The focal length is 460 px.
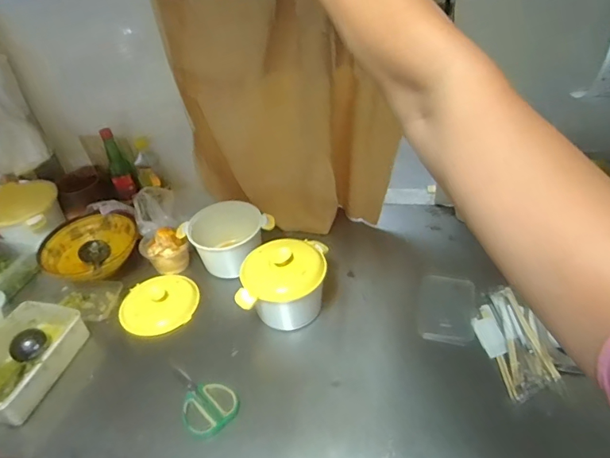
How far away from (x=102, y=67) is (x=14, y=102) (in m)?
0.24

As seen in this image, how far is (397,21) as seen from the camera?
0.955 feet

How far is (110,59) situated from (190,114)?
299 millimetres

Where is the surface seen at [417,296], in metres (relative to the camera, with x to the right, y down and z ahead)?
(0.254, 0.151, 1.030)

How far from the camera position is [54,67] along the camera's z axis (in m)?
1.28

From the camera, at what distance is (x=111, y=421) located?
2.994 ft

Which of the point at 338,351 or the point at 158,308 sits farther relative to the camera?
the point at 158,308

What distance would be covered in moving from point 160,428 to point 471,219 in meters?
0.81

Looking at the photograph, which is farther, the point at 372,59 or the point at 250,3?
the point at 250,3

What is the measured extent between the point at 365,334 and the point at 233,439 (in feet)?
1.12

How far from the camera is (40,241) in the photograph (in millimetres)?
1257

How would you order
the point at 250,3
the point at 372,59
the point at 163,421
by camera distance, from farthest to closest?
the point at 250,3, the point at 163,421, the point at 372,59

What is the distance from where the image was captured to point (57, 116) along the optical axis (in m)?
1.35

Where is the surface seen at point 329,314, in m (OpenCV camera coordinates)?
(0.058, 0.203, 1.093)

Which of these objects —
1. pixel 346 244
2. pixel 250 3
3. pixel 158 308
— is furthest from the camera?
pixel 346 244

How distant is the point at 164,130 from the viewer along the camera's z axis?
4.456ft

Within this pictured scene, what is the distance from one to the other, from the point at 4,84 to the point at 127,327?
0.73 meters

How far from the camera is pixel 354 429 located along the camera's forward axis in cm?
82.8

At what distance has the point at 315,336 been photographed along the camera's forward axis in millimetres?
1029

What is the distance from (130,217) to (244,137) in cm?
39.3

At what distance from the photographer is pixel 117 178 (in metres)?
1.37

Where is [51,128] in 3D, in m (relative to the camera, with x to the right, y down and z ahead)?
(-0.735, -0.291, 1.371)

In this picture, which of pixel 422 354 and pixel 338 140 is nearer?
pixel 422 354
